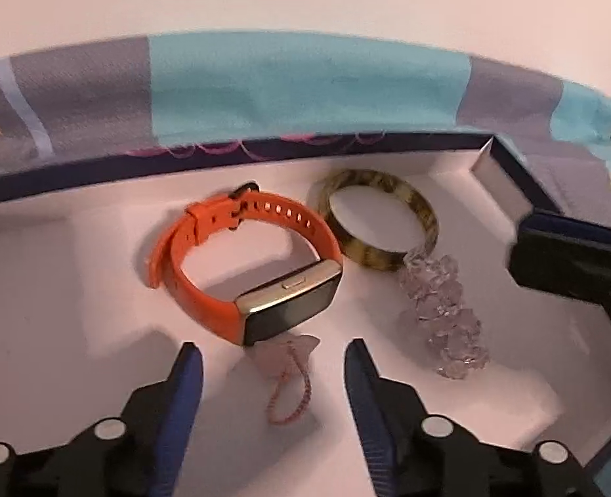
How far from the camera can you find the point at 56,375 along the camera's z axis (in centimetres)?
11.7

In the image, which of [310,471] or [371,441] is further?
[310,471]

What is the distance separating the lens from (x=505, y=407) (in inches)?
5.89

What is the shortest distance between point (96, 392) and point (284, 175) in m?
0.128

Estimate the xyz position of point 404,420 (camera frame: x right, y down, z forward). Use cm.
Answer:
(2.3, 3.8, 8.2)

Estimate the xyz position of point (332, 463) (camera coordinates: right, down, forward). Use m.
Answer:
(0.010, 0.072, 0.123)

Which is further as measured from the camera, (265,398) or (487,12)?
(487,12)

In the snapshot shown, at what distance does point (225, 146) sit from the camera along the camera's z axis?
0.562 ft

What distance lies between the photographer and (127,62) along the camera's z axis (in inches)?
7.70

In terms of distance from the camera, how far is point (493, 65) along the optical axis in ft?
1.039

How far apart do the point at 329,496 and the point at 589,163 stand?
39.5 cm

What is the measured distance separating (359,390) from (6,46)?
0.251 m

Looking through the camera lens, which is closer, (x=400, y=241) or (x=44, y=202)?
(x=44, y=202)

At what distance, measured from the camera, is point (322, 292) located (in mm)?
146

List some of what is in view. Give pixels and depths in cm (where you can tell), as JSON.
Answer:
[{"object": "mottled bangle", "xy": [380, 226]}, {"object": "cord", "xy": [289, 377]}, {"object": "orange watch band", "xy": [243, 266]}, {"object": "white-lined box", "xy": [499, 167], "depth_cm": 23.7}]

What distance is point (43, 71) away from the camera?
0.176 meters

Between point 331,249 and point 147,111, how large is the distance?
148 millimetres

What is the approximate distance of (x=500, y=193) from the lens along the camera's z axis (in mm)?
239
